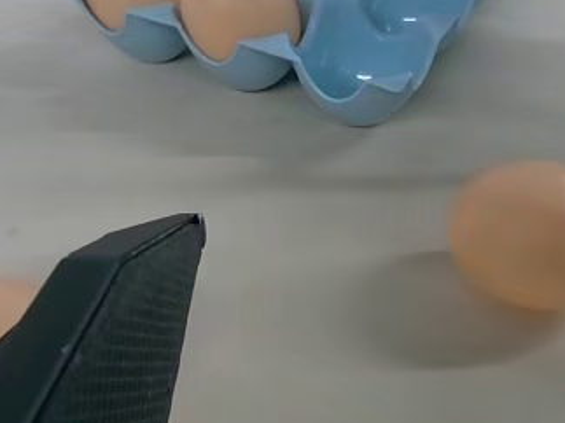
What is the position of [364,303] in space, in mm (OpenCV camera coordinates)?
(21, 24, 176)

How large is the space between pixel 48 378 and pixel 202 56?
0.626 feet

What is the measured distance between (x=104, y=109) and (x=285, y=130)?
0.065 m

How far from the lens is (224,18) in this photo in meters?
0.232

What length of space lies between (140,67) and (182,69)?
16 mm

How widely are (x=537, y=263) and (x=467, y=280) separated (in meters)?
0.028

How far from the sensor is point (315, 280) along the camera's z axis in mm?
183

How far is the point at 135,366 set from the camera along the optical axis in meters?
0.079

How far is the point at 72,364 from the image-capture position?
6.6 cm

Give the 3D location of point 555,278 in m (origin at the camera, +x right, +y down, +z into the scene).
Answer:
(0.064, 0.016, 0.155)

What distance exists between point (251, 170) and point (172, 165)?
2.5cm

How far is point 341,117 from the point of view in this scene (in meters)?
0.232

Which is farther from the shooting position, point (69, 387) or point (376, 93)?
point (376, 93)

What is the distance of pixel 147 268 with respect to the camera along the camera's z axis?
0.084 m

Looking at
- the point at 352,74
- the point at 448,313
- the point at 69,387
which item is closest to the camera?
the point at 69,387

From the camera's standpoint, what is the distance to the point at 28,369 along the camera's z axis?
0.066 meters

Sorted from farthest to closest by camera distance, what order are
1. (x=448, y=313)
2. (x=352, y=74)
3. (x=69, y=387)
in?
1. (x=352, y=74)
2. (x=448, y=313)
3. (x=69, y=387)

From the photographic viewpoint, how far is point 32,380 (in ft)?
0.213

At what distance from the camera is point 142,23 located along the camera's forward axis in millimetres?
253

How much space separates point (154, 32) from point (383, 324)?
146 mm

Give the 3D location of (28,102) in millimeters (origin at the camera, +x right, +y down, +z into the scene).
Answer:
(-89, -39, 260)

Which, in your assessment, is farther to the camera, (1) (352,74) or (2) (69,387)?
(1) (352,74)
